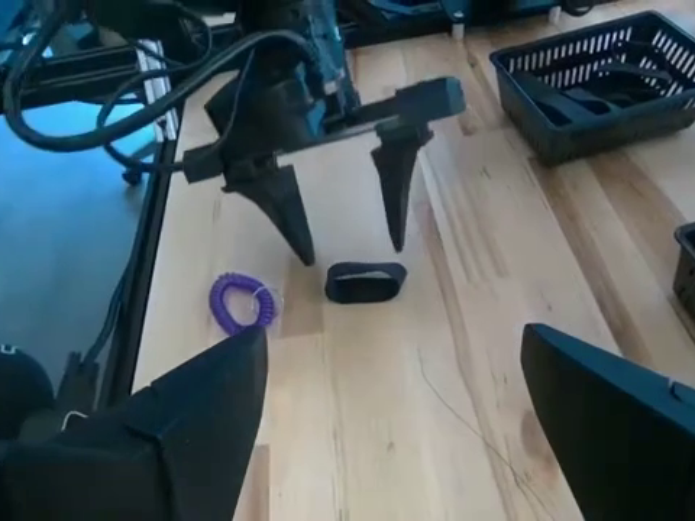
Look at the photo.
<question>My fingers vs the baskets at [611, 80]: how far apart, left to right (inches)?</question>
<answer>8.3 in to the right</answer>
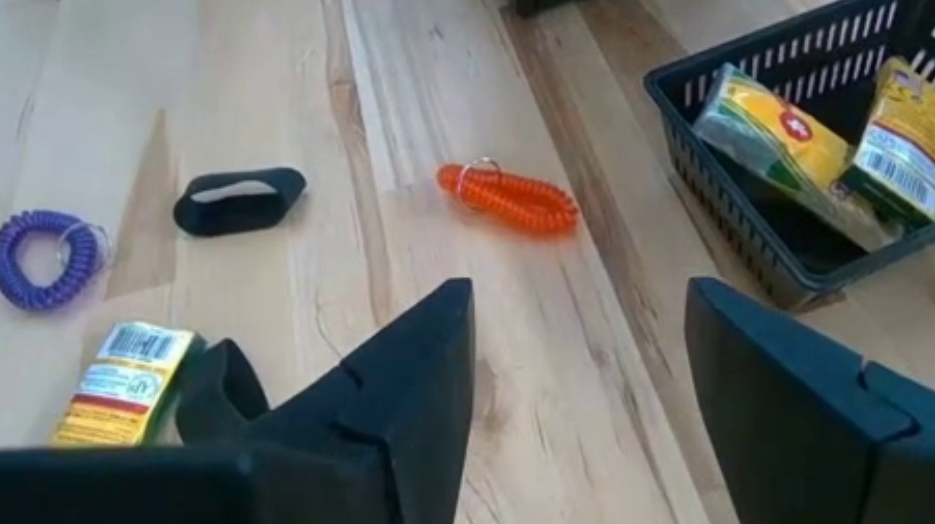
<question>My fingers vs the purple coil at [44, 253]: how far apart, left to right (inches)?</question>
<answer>9.3 in to the left</answer>
